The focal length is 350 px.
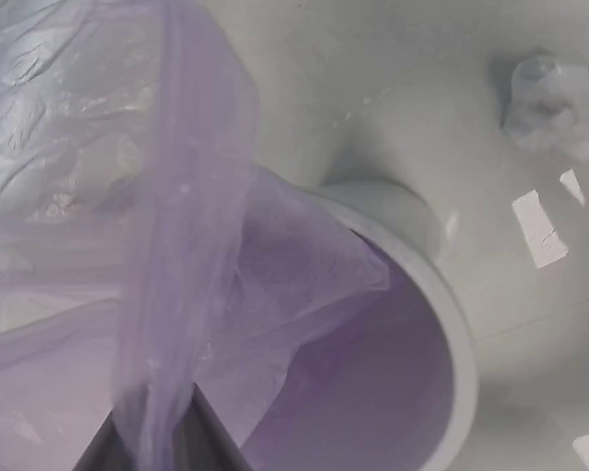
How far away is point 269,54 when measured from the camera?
40.7 centimetres

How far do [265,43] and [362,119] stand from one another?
5.98 inches

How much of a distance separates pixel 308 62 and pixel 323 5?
69 millimetres

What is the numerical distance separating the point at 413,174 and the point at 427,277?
0.245 meters

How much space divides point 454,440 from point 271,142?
36.2 centimetres

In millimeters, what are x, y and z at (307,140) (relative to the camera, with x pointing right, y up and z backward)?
(19, 111, -418)

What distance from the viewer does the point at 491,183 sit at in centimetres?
35.2

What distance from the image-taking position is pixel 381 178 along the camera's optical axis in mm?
394

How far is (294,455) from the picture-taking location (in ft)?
0.799

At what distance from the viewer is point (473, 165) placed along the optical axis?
1.163 ft

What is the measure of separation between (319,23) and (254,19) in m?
0.087

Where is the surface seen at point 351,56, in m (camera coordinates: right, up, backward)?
(0.072, 0.192, -0.372)

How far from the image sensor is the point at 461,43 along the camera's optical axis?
326mm

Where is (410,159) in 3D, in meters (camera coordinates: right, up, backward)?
(0.125, 0.077, -0.379)

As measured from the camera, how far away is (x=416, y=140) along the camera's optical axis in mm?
371

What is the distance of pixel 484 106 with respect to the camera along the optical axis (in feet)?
1.100

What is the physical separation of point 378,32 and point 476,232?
0.744 feet

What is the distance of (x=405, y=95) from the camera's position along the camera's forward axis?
14.28 inches
